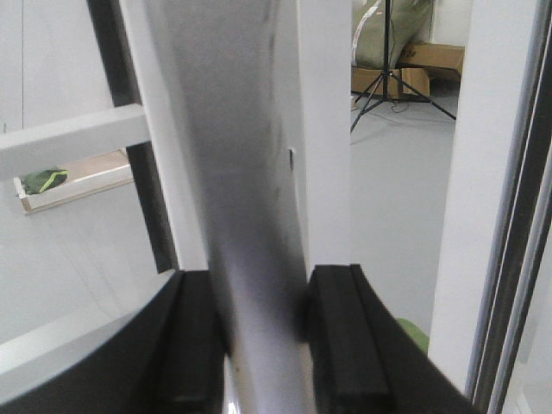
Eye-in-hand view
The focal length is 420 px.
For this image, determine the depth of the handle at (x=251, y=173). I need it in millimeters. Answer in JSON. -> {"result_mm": 86}
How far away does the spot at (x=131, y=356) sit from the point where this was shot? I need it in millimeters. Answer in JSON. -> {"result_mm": 74}
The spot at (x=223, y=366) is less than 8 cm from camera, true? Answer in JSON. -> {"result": false}
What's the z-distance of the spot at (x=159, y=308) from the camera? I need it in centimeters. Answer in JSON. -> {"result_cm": 8.9}
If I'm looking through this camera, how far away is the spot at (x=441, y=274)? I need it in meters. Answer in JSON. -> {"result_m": 0.406}
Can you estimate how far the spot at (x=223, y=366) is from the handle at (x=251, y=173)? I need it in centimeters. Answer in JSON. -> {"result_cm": 4.5}
